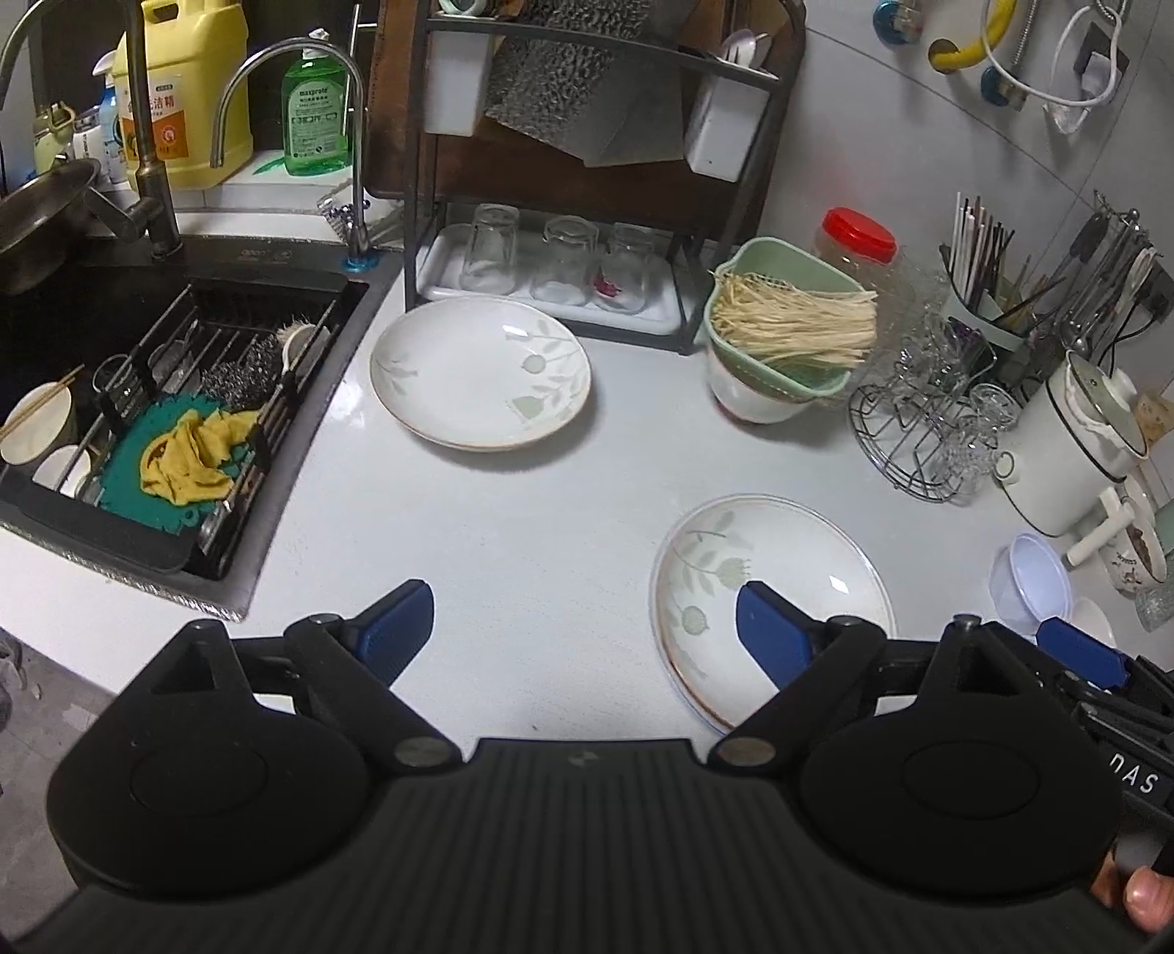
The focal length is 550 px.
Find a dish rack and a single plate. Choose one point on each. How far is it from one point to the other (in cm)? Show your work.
Dish rack: at (521, 307), depth: about 50.4 cm
Single plate: at (481, 371), depth: about 48.4 cm
Gap across the image: about 7.2 cm
Depth gap = 50.4 - 48.4 = 2.0 cm
Straight-line distance = sqrt(gap across the image^2 + depth gap^2) = sqrt(7.2^2 + 2.0^2) = 7.5 cm
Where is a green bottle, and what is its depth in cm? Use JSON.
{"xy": [318, 111], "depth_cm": 52.5}
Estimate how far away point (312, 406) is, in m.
0.425
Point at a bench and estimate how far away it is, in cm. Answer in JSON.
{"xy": [514, 529], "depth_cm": 39.7}
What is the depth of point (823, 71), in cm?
44.2
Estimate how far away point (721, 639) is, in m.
0.363
